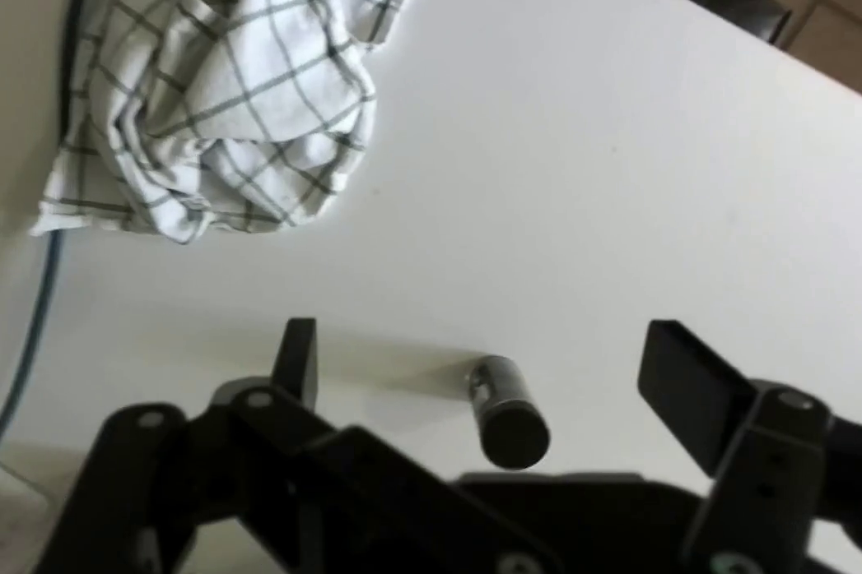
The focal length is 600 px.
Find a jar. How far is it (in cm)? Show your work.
Position in the image: (506, 409)
Edge pixels: (475, 419), (534, 405)
Span in the image = sqrt((534 - 475)^2 + (419 - 405)^2) = 61 px
Real span ≈ 3.9 cm
Distance from the camera = focal length * real span / span in the image = 600 * 3.9 / 61 = 38.4 cm
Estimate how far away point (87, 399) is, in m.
0.499
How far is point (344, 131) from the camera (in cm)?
40.9
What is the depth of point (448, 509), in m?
0.081
